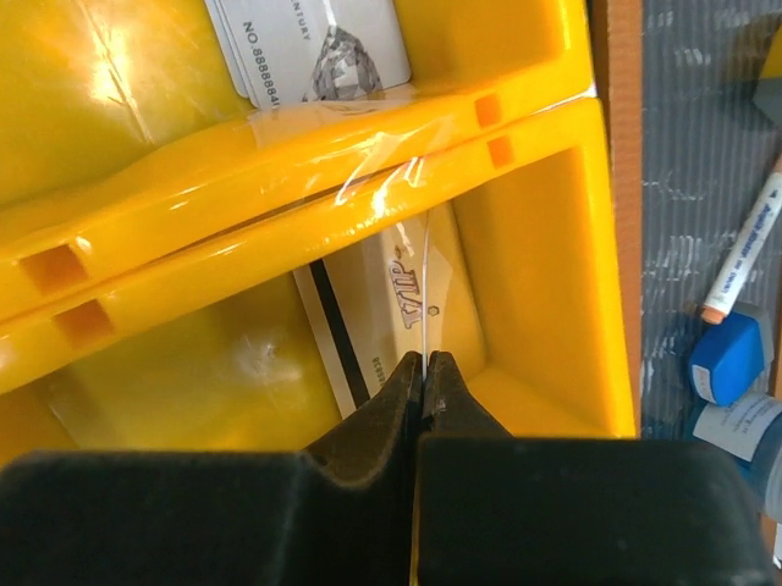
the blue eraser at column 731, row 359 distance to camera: 291 mm
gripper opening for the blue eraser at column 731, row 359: 59 mm
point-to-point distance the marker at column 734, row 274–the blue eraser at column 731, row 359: 47 mm
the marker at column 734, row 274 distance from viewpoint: 292 mm
